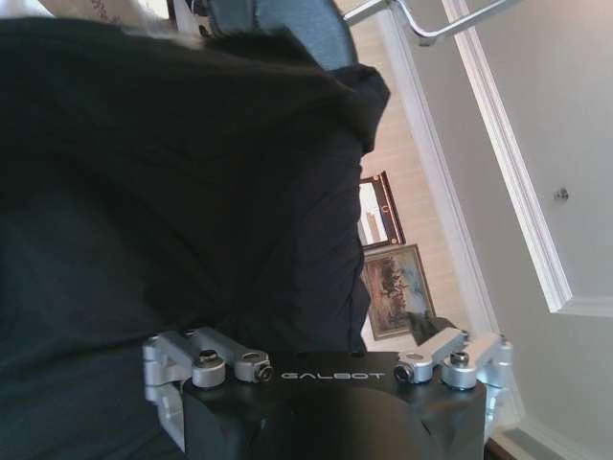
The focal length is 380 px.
**Question:** How far is the spot at pixel (461, 197) from the spot at pixel (456, 301) in m?
**Answer:** ~1.00 m

**Question:** Range to the spot at pixel (474, 157) in m?
**Answer:** ~3.15 m

**Question:** So how much further back is the spot at pixel (461, 197) than the spot at pixel (521, 195), then in m?
**Answer:** ~0.92 m

**Question:** Tell me the distance from the viewpoint to the spot at pixel (482, 81). Answer in m.
**Answer:** ~2.87 m

